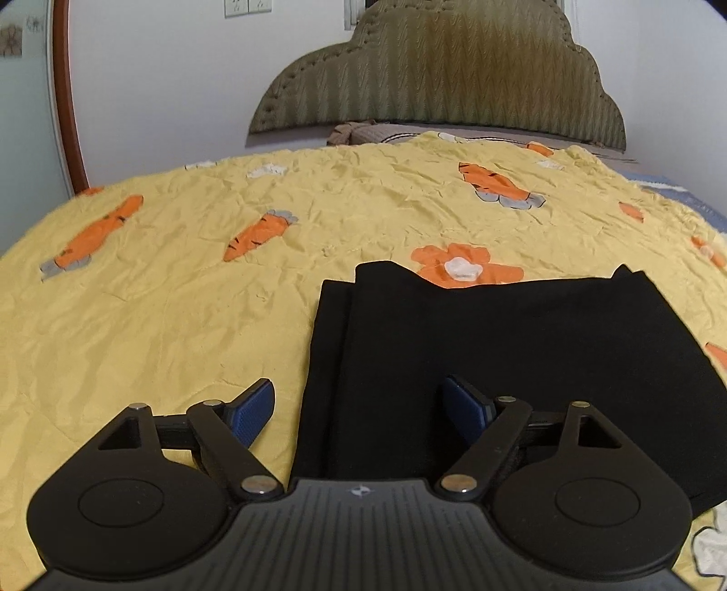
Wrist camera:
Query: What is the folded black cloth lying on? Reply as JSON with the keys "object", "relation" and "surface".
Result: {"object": "folded black cloth", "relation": "on", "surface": "yellow bedspread"}
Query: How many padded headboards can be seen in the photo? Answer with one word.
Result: One
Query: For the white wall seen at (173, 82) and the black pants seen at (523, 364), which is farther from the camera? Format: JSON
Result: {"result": "white wall"}
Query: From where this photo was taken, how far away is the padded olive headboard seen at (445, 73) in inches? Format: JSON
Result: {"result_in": 42.9}
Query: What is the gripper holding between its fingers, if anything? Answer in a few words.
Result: Nothing
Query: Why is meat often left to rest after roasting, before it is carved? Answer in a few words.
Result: So it keeps its juices
